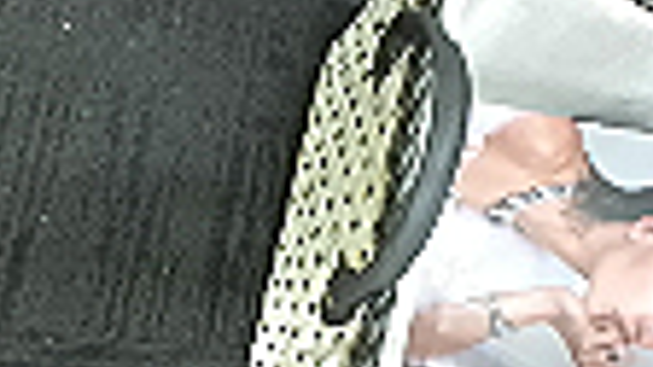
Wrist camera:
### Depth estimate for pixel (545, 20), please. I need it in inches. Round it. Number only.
12

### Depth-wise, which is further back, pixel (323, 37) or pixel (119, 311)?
pixel (323, 37)

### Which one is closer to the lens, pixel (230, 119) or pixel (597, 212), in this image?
pixel (597, 212)

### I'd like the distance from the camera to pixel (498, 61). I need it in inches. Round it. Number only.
14

